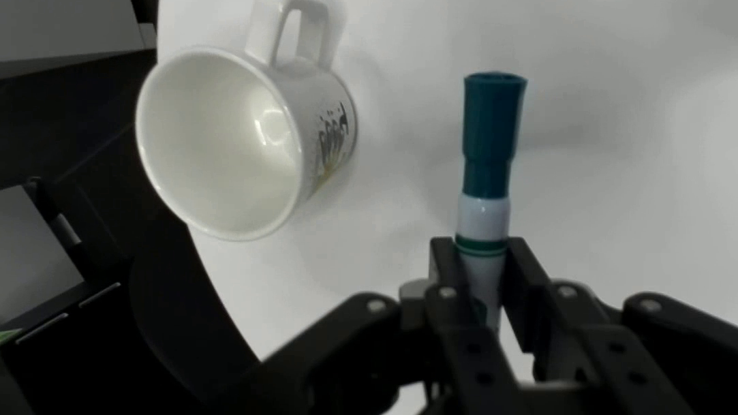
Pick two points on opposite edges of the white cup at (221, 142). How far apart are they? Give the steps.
Actual size ≈ 12.3 cm
Opposite edges: (157, 191), (332, 61)
Size in pixels = √((332 - 157)² + (191 - 61)²) = 218 px
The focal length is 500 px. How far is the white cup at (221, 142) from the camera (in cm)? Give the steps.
Distance from the camera = focal length · actual size / size in pixels = 500 · 12.3 / 218 = 28.2 cm
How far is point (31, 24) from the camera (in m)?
0.842
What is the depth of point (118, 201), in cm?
128.6
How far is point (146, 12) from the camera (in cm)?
107.3
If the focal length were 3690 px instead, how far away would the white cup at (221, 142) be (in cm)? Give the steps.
Distance from the camera = focal length · actual size / size in pixels = 3690 · 12.3 / 218 = 208.2 cm
